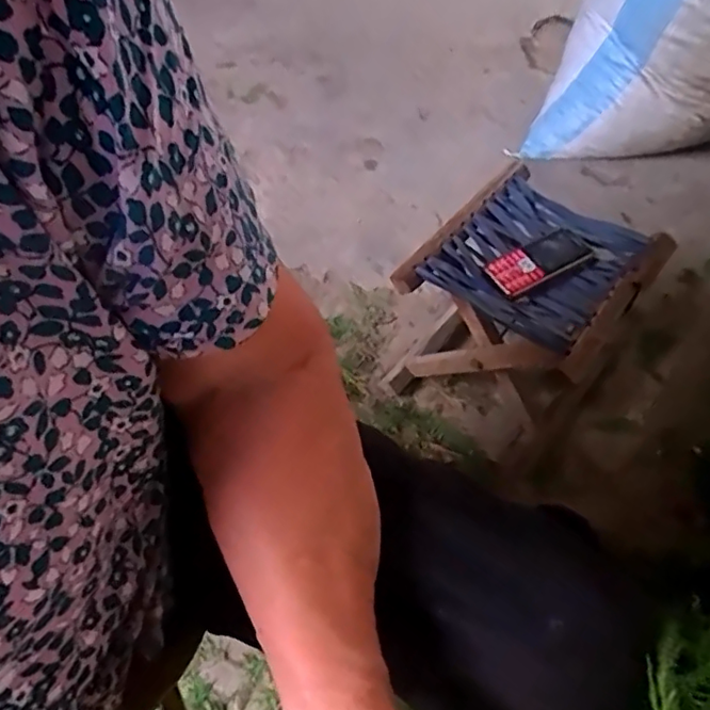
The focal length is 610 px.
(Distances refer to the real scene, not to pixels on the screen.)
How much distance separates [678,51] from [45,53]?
1005mm

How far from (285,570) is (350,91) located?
1.19m

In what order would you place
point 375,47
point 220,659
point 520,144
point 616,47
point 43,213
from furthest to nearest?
1. point 375,47
2. point 520,144
3. point 616,47
4. point 220,659
5. point 43,213

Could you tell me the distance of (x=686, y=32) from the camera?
88.8cm

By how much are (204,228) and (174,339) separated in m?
0.05

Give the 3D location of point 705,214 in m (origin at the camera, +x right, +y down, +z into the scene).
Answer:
(0.616, -0.247, 1.080)

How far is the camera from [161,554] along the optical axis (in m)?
0.34

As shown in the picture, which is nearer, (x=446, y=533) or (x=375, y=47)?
(x=446, y=533)

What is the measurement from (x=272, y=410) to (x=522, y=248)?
1.719ft

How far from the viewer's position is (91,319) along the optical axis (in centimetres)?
22.9

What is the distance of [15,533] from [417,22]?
1.55 meters

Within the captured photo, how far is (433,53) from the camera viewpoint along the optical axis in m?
1.41

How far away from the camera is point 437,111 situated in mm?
1209

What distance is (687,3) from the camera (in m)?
0.86

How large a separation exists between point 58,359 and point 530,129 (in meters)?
1.05

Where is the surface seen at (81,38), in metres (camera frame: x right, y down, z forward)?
(-0.080, -0.092, 0.179)

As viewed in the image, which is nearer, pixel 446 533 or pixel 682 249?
pixel 446 533

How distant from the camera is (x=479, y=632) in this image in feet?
0.93

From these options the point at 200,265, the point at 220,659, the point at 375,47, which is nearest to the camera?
the point at 200,265

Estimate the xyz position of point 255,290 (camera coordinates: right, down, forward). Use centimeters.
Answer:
(-4.3, -2.8, 26.4)

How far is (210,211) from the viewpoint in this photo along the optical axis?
0.24m

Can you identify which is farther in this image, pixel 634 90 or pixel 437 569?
pixel 634 90

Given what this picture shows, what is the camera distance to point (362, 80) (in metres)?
1.31
